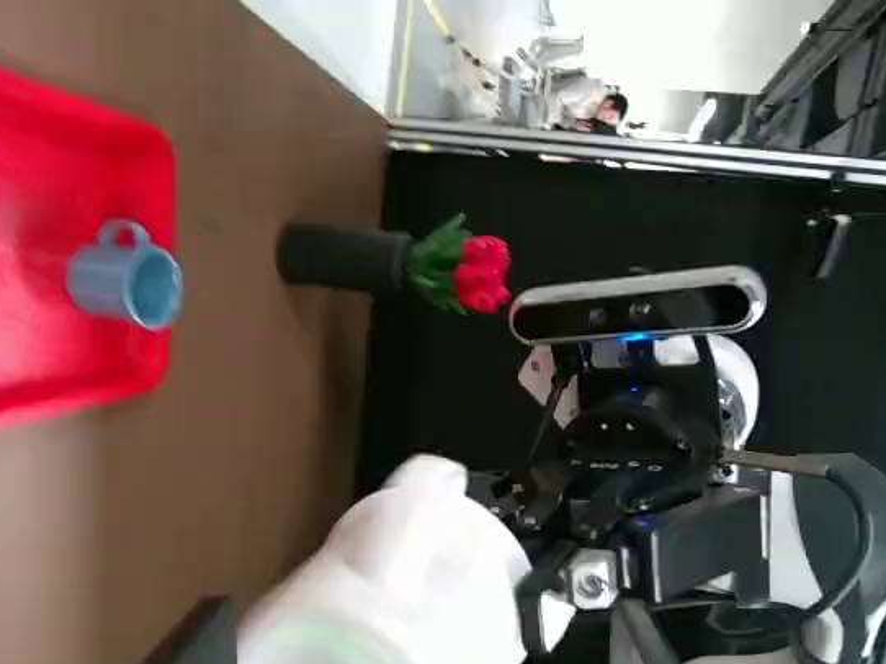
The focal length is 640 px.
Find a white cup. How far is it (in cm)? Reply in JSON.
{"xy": [386, 646], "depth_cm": 17.9}
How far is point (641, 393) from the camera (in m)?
0.30
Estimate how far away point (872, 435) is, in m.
1.15
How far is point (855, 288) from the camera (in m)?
1.12
